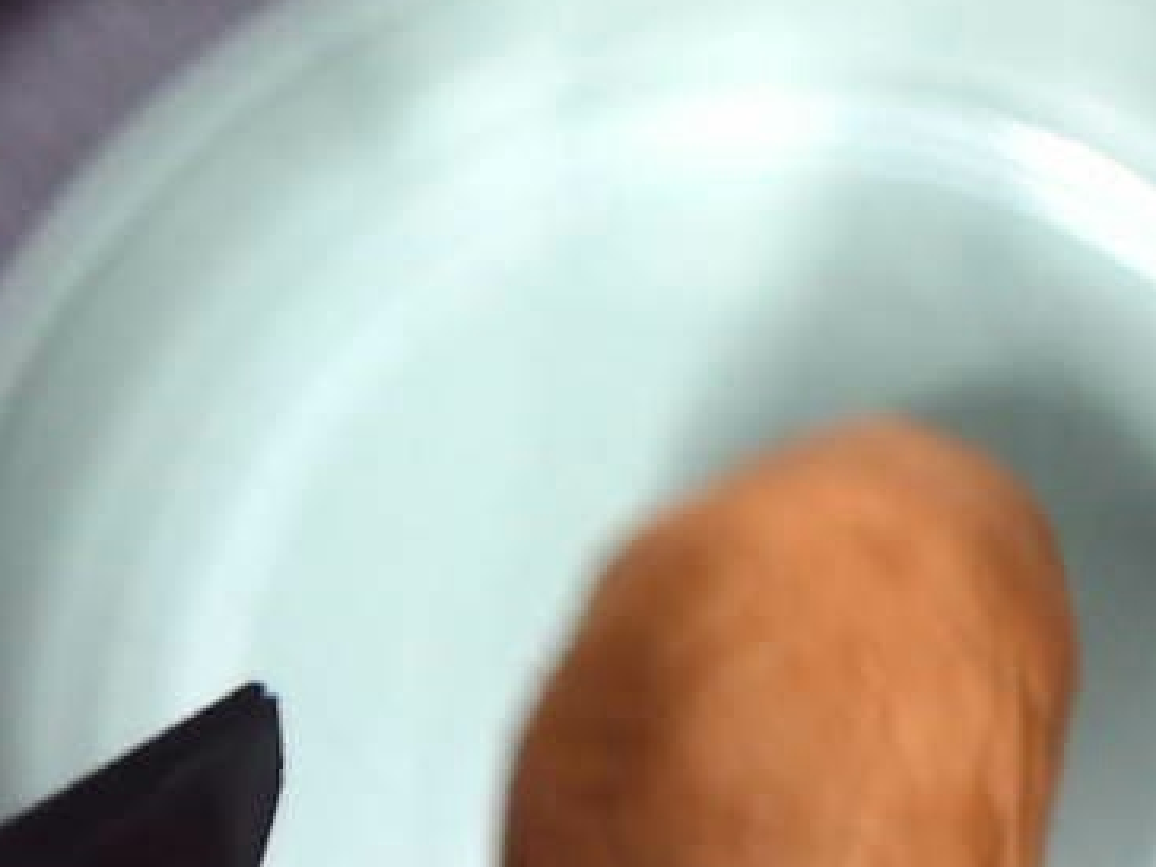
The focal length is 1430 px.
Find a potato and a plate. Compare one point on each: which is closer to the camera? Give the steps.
Potato: at (789, 805), depth ~ 11.3 cm
Plate: at (331, 392), depth ~ 18.0 cm
Compare the depths: 11.3 < 18.0
Closer: potato
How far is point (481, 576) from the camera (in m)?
0.18
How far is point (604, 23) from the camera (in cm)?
17.0
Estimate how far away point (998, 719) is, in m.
0.11
